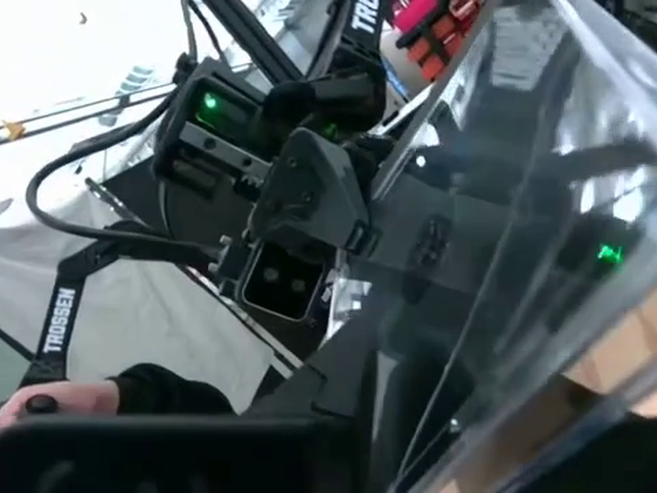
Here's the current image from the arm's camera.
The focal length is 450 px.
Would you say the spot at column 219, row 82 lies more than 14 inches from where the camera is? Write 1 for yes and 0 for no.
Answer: 0
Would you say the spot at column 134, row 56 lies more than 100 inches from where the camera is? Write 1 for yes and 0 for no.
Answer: 1
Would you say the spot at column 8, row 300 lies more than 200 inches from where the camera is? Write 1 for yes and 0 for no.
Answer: 0
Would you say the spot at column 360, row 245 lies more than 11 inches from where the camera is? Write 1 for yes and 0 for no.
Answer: 0
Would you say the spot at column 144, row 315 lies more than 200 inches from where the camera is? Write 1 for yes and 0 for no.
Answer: 0
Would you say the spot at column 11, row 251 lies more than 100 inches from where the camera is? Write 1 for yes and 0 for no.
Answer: 0
